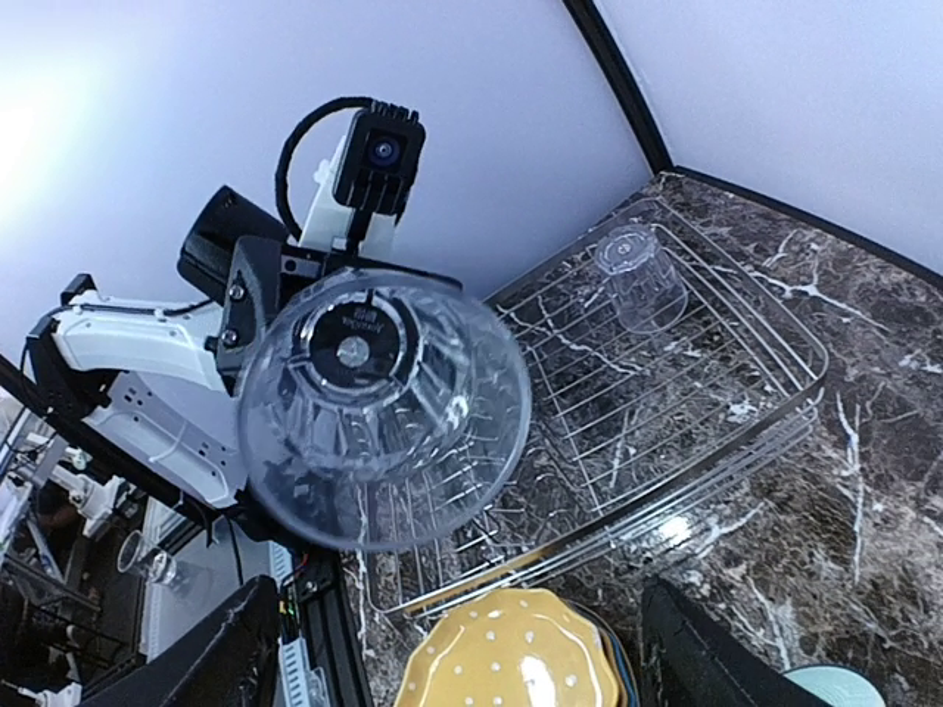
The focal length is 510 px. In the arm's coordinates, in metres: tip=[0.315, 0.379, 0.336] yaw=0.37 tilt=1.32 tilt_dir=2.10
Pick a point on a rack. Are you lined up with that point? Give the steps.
Rack: pixel (650, 423)
Spot straight below the gripper: (698, 704)
Offset right in the image ≈ 0.015 m (measured parallel to the ground, though from here the point appears left of the landing spot)
Offset up in the image ≈ 0.266 m
Image right, in the arm's axes = (cos(yaw), sin(yaw)) = (cos(0.37), sin(0.37)) = (0.932, 0.362)
Image up, in the arm's axes = (-sin(yaw), cos(yaw)) = (-0.362, 0.932)
Move = offset right · image right + offset up · image up = 0.015 · (0.932, 0.362) + 0.266 · (-0.362, 0.932) = (-0.082, 0.253) m
Goal = tip + move = (0.315, 0.379) + (-0.082, 0.253) = (0.233, 0.632) m
Distance to move = √((-0.082)² + 0.253²) = 0.266 m
Lined up (within 0.02 m)? 0.266 ≥ 0.02, so no
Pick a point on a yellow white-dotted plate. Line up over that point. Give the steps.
Yellow white-dotted plate: pixel (512, 648)
Spot straight below the gripper: (698, 704)
Offset right in the image ≈ -0.121 m
Offset up in the image ≈ 0.063 m
Image right, in the arm's axes = (cos(yaw), sin(yaw)) = (cos(0.37), sin(0.37)) = (0.932, 0.362)
Image up, in the arm's axes = (-sin(yaw), cos(yaw)) = (-0.362, 0.932)
Move = offset right · image right + offset up · image up = -0.121 · (0.932, 0.362) + 0.063 · (-0.362, 0.932) = (-0.136, 0.015) m
Goal = tip + move = (0.315, 0.379) + (-0.136, 0.015) = (0.179, 0.394) m
Distance to move = √((-0.136)² + 0.015²) = 0.137 m
Lined up before moving (within 0.02 m)? 0.137 ≥ 0.02, so no
